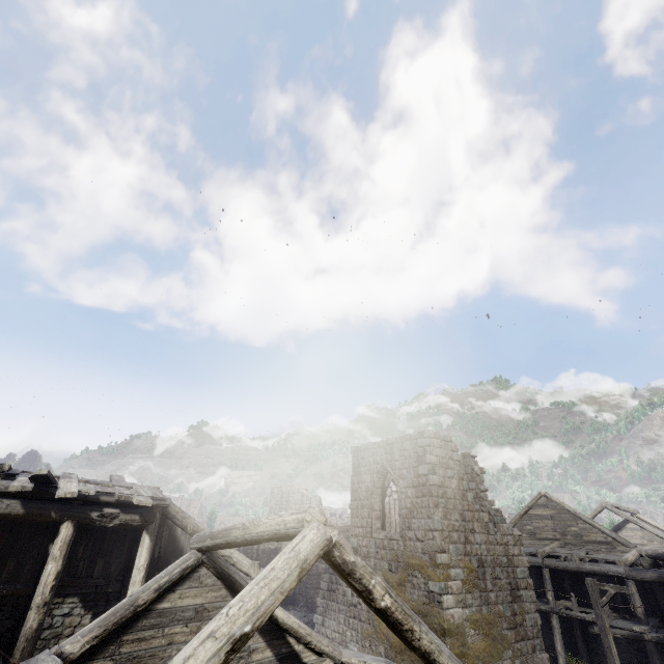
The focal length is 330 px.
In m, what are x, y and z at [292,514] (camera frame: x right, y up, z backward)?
(-0.66, -3.02, -5.50)

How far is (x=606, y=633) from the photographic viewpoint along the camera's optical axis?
42.0ft

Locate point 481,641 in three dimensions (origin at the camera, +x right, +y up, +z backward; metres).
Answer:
(5.67, -11.71, -12.55)

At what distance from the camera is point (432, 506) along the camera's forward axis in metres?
14.0

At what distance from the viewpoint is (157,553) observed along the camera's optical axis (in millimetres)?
12438

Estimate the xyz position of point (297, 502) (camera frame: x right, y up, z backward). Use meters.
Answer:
(-4.78, -23.49, -45.69)

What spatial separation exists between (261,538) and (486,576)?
42.3 ft

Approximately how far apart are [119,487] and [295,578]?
32.3 feet

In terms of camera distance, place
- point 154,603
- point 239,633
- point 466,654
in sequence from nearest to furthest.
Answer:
point 239,633 → point 154,603 → point 466,654

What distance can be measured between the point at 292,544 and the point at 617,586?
1587cm

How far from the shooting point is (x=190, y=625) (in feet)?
23.8

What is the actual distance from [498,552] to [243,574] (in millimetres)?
11226

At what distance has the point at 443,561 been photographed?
13016 mm

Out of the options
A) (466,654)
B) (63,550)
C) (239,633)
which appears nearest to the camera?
(239,633)

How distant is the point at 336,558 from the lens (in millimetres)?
4965

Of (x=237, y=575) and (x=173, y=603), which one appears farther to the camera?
(x=237, y=575)

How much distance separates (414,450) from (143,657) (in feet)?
39.3

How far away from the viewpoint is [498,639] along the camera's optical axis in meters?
13.0

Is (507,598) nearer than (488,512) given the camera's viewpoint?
Yes

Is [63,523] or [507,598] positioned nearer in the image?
[63,523]

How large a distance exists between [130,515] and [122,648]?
485 cm

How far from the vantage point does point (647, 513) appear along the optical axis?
1882 inches

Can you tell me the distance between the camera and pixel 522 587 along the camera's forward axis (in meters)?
14.8
